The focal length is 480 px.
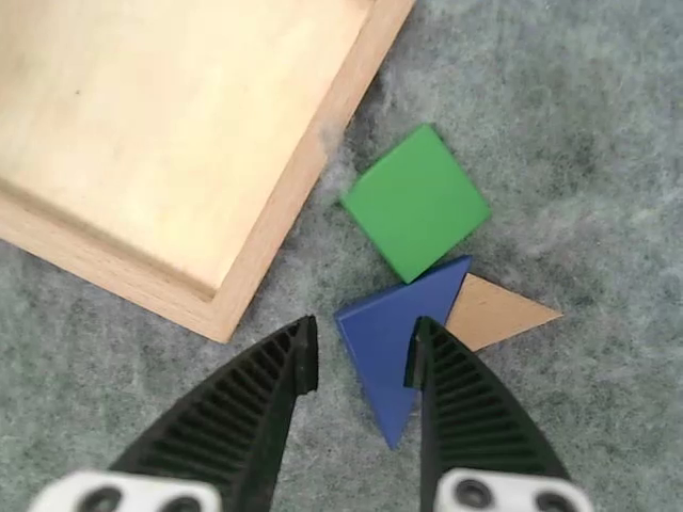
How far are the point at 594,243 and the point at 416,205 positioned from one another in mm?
65

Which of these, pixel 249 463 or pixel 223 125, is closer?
pixel 249 463

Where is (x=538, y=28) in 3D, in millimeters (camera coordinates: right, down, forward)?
(60, -73, 154)

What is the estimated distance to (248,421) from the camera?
0.094 m

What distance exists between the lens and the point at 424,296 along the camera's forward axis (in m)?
0.154

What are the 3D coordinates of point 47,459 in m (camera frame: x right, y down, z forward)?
(-0.098, 0.065, 0.155)

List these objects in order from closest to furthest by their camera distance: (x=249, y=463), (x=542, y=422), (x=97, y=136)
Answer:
(x=249, y=463) < (x=97, y=136) < (x=542, y=422)

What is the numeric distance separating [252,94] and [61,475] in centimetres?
13.7

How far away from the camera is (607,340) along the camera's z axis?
0.169 metres

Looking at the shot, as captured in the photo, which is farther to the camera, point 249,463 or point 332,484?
point 332,484

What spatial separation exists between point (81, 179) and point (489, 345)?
0.141 meters

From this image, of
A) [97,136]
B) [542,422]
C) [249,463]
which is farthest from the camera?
[542,422]

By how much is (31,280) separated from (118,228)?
0.032 m

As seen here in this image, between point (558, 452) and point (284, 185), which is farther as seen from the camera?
point (558, 452)

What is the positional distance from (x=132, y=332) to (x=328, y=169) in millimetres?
81

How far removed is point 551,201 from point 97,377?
159 mm

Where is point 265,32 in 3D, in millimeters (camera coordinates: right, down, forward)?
(-26, -69, 148)

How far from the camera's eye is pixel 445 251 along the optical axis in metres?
0.155

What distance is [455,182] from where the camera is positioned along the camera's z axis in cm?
15.3

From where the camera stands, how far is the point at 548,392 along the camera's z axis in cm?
17.1

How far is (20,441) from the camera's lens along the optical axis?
15.3cm

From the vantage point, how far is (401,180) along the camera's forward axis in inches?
5.91

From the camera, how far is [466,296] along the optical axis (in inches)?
6.13
